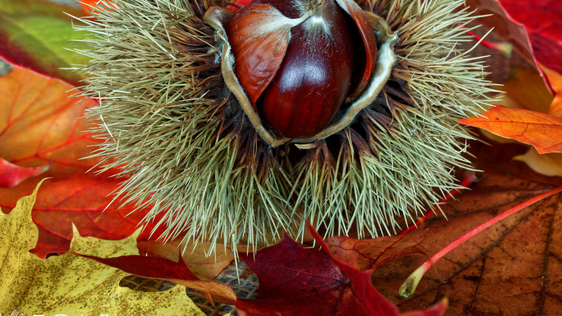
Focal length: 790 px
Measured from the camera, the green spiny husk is 15.4 centimeters away.
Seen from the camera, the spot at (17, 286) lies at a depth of 14.8 centimeters.
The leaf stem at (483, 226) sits 15.5 centimeters from the camera.
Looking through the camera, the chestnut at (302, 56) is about 15.0 centimeters away.
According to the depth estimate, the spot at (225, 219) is 15.7 centimeters from the camera.
